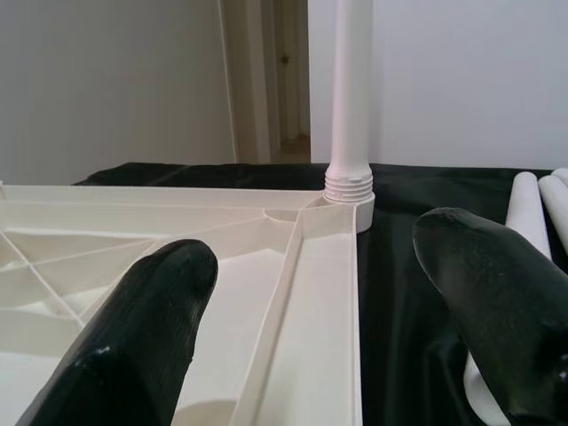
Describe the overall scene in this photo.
A white plastic panel with raised ribs lies on a black covering, with a white post standing upright at its corner. More white rods lie on the covering to the right, and two dark gripper fingers reach in from the bottom. Behind are plain walls and a doorway.
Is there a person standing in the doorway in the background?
No, nobody is visible in the doorway.
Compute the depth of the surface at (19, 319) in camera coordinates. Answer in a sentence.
Looking through the camera, the surface at (19, 319) is about 216 millimeters away.
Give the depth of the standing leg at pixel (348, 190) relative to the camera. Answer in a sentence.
Along the camera's viewing axis, the standing leg at pixel (348, 190) is 354 millimeters out.
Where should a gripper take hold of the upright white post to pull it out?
Around its shaft, above the ridged base
